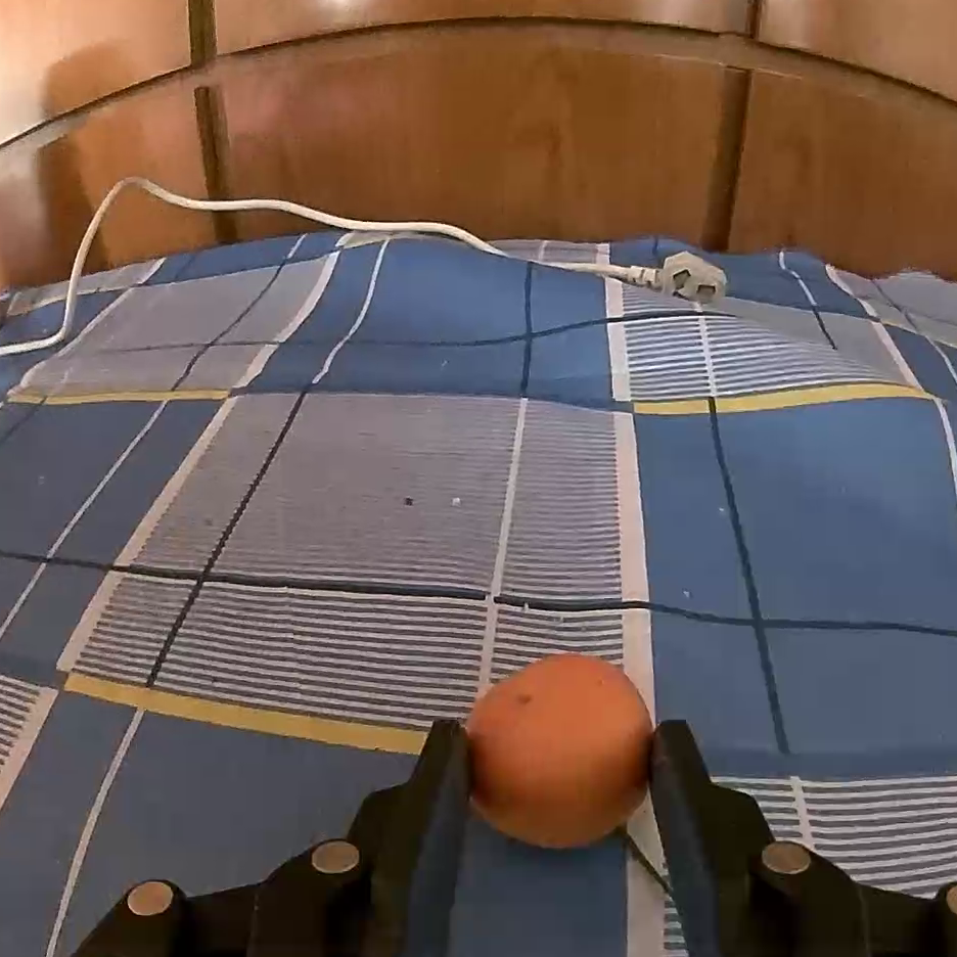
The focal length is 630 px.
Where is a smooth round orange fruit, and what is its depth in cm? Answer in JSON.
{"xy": [560, 749], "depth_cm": 11.5}
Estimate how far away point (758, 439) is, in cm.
23.8
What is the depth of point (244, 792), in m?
0.132
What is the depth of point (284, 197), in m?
0.391
